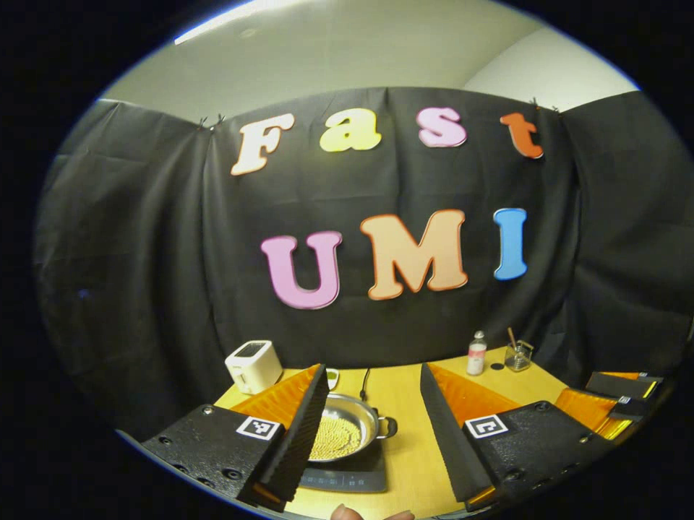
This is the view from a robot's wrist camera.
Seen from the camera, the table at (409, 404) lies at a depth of 22 in.
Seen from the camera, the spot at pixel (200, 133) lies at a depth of 33 in.
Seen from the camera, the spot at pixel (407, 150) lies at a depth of 28 in.
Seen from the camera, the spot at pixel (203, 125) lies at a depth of 34 in.
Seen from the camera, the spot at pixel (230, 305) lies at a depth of 33 in.
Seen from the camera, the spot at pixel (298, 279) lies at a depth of 32 in.
